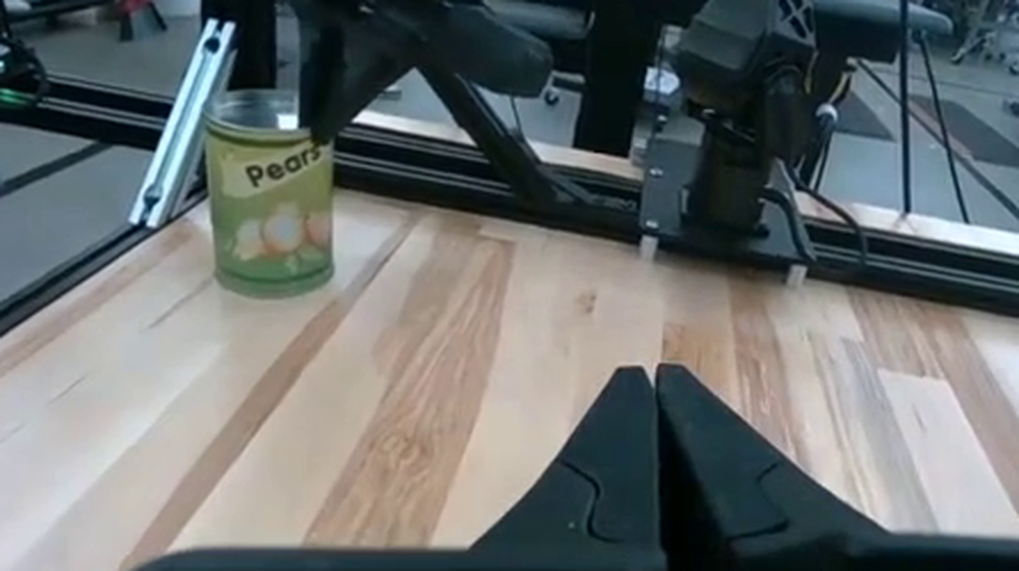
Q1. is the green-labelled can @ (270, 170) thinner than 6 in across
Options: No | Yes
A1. Yes

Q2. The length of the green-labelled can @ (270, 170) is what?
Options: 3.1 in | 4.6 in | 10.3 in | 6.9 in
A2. 4.6 in

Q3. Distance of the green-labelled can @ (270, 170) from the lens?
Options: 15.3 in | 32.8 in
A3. 15.3 in

